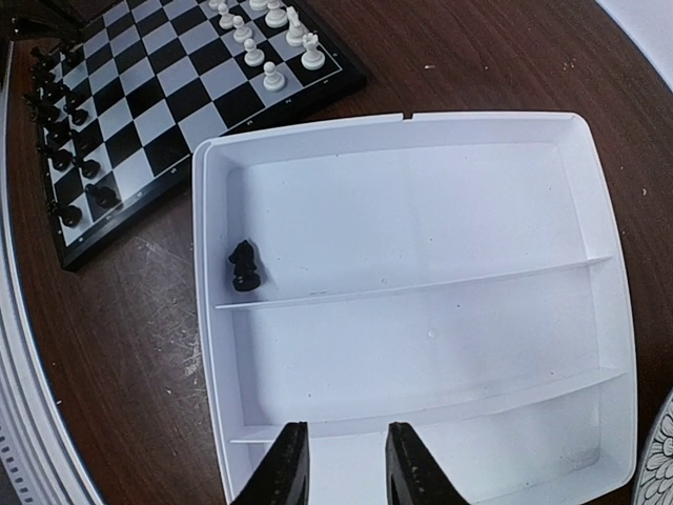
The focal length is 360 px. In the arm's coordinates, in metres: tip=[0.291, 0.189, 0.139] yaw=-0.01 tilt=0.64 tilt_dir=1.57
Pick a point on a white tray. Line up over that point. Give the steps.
White tray: pixel (443, 294)
Spot straight below the gripper: (348, 382)
Error right in the image ≈ 0.062 m
Error up in the image ≈ 0.055 m
Image right, in the arm's axes = (cos(yaw), sin(yaw)) = (cos(-0.01), sin(-0.01)) = (1.000, -0.010)
Image up, in the arm's axes = (-sin(yaw), cos(yaw)) = (0.010, 1.000)
Move = error right × image right + error up × image up = 0.062 × (1.000, -0.010) + 0.055 × (0.010, 1.000) = (0.063, 0.054) m
Goal = tip + move = (0.291, 0.189) + (0.063, 0.054) = (0.354, 0.243) m
Distance to move = √(0.063² + 0.054²) = 0.083 m
Lined up before moving (within 0.02 m)? 0.083 ≥ 0.02, so no
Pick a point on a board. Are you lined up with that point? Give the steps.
Board: pixel (164, 79)
Spot straight below the gripper: (348, 382)
Error right in the image ≈ -0.148 m
Error up in the image ≈ 0.230 m
Image right, in the arm's axes = (cos(yaw), sin(yaw)) = (cos(-0.01), sin(-0.01)) = (1.000, -0.010)
Image up, in the arm's axes = (-sin(yaw), cos(yaw)) = (0.010, 1.000)
Move = error right × image right + error up × image up = -0.148 × (1.000, -0.010) + 0.230 × (0.010, 1.000) = (-0.146, 0.231) m
Goal = tip + move = (0.291, 0.189) + (-0.146, 0.231) = (0.145, 0.420) m
Distance to move = √((-0.146)² + 0.231²) = 0.273 m
Lined up (within 0.02 m)? 0.273 ≥ 0.02, so no
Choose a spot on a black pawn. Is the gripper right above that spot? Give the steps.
Black pawn: pixel (106, 199)
Spot straight below the gripper: (348, 382)
Error right in the image ≈ -0.178 m
Error up in the image ≈ 0.123 m
Image right, in the arm's axes = (cos(yaw), sin(yaw)) = (cos(-0.01), sin(-0.01)) = (1.000, -0.010)
Image up, in the arm's axes = (-sin(yaw), cos(yaw)) = (0.010, 1.000)
Move = error right × image right + error up × image up = -0.178 × (1.000, -0.010) + 0.123 × (0.010, 1.000) = (-0.177, 0.125) m
Goal = tip + move = (0.291, 0.189) + (-0.177, 0.125) = (0.114, 0.314) m
Distance to move = √((-0.177)² + 0.125²) = 0.217 m
Lined up (within 0.02 m)? 0.217 ≥ 0.02, so no
